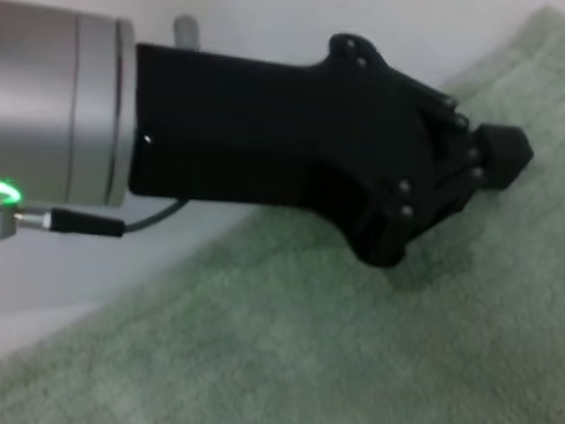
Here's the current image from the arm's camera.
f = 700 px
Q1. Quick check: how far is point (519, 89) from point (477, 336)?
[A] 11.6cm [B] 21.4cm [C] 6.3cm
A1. [A] 11.6cm

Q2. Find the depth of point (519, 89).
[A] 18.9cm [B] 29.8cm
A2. [B] 29.8cm

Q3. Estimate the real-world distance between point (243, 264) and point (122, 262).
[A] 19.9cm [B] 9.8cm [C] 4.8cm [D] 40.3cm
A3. [C] 4.8cm

